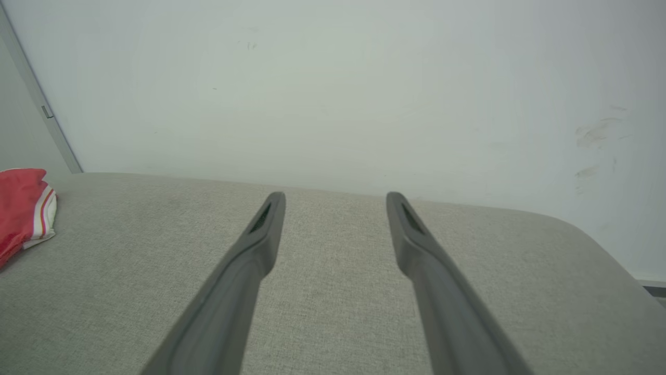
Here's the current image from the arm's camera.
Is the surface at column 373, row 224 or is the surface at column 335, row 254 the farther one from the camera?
The surface at column 373, row 224
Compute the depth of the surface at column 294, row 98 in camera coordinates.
About 57.0 cm
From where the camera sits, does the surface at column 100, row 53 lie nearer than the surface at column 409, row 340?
No
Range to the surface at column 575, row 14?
About 41.6 cm
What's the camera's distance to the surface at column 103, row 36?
About 57.3 cm
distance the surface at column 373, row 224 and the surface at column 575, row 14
About 51.3 cm
